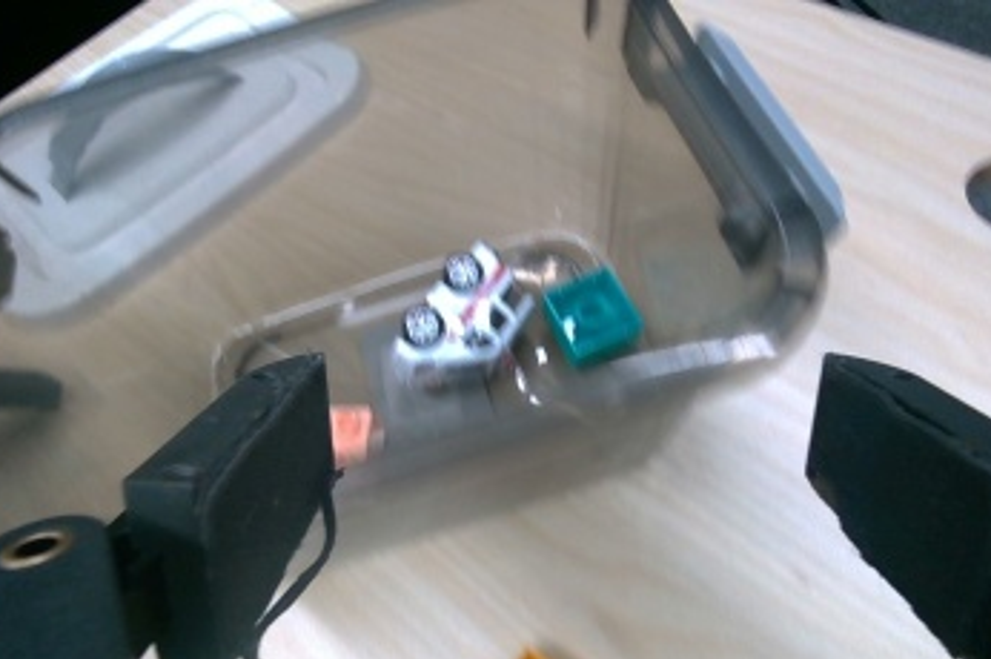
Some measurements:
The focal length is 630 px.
Distance (the toy car at (462, 330), the teal square block at (591, 313)): 6 centimeters
the toy car est. width: 4 centimeters
depth to the teal square block: 27 centimeters
